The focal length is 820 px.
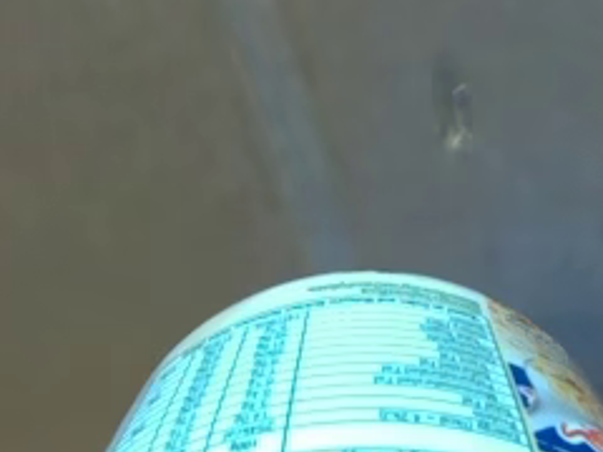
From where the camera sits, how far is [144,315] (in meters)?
0.228

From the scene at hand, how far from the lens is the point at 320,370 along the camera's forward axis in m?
0.079

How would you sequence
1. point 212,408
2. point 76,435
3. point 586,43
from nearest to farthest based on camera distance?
point 212,408, point 586,43, point 76,435

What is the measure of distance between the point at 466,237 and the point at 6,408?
0.572ft

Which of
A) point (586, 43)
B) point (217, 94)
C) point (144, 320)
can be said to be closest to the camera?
point (586, 43)

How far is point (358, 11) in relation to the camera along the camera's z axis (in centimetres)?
15.9

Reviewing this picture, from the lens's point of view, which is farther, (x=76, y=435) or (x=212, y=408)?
(x=76, y=435)

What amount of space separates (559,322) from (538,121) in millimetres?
53

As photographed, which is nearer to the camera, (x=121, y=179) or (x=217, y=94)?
(x=217, y=94)

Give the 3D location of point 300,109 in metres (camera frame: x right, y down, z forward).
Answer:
(0.000, -0.024, 0.175)

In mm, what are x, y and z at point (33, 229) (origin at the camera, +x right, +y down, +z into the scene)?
(-69, 2, 221)

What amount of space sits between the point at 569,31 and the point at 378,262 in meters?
0.069

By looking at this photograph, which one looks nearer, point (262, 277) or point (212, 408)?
point (212, 408)

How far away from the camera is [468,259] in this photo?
7.25 inches

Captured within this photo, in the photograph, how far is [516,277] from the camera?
183 mm

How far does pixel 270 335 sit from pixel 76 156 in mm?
126

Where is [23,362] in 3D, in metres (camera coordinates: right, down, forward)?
(-0.084, 0.043, 0.257)

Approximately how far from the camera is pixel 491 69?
0.516 feet

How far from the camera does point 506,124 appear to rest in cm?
16.3

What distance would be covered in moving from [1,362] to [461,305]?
203 mm

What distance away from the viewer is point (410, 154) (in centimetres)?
17.3

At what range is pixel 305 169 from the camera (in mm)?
183
